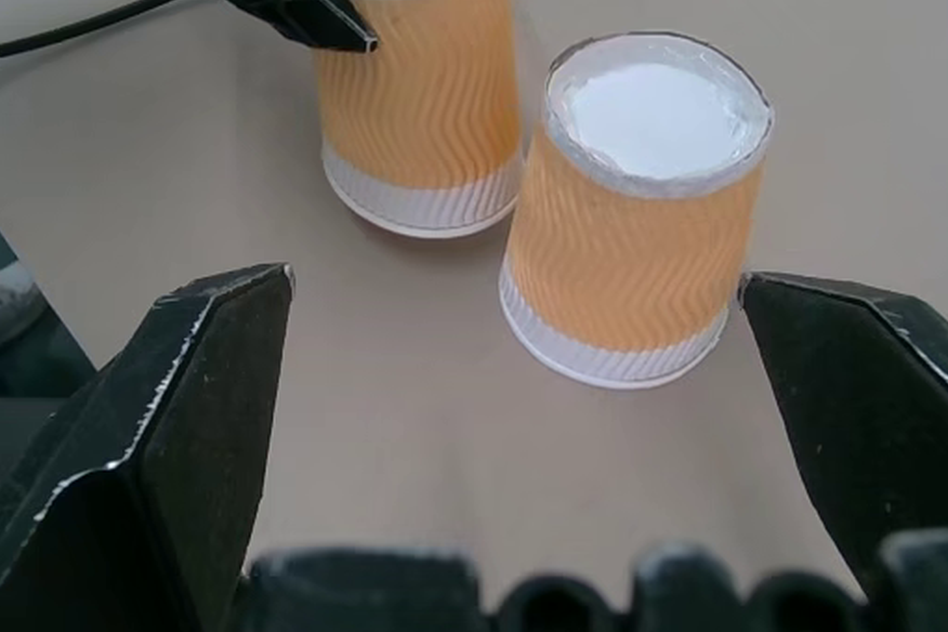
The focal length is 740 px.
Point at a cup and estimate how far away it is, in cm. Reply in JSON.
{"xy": [619, 272], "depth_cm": 19.4}
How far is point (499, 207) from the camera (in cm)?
24.6
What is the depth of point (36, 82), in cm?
31.2
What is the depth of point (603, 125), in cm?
17.5
